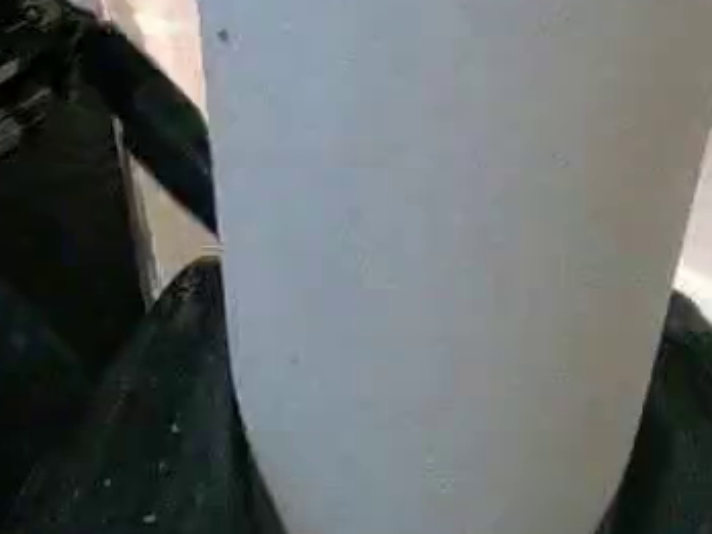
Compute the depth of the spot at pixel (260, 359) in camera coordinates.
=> Around 2.6 in
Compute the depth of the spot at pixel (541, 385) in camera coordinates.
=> Around 2.4 in
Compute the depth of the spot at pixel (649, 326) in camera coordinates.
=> Around 2.5 in
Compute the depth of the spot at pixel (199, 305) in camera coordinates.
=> Around 3.0 in
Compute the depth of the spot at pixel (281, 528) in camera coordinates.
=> Around 2.9 in
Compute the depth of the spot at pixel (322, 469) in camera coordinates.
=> Around 2.6 in
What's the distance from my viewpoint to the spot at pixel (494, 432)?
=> Around 2.4 in
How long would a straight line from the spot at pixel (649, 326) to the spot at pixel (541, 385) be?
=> Around 0.4 in
